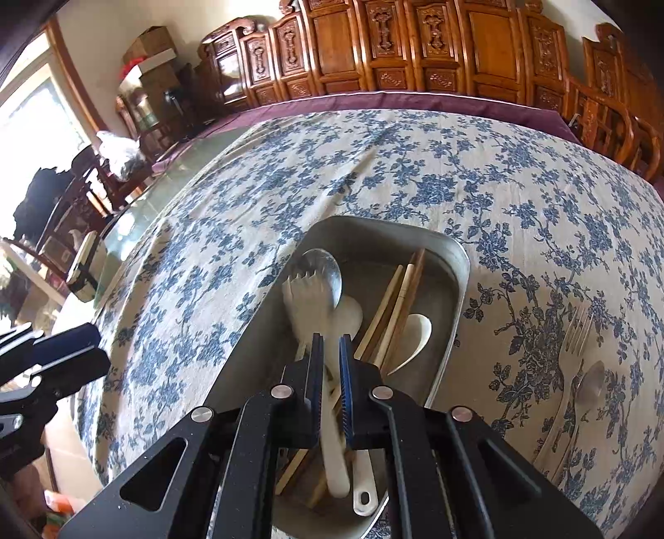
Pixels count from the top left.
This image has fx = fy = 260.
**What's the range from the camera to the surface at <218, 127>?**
about 113.0 cm

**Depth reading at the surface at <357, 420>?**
about 7.1 cm

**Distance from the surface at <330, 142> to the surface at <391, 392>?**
about 42.4 cm

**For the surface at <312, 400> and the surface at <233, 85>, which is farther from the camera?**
the surface at <233, 85>

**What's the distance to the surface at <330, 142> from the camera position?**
about 39.9 cm

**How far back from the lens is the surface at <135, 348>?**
about 24.5 cm

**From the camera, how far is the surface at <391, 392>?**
about 8.0 cm

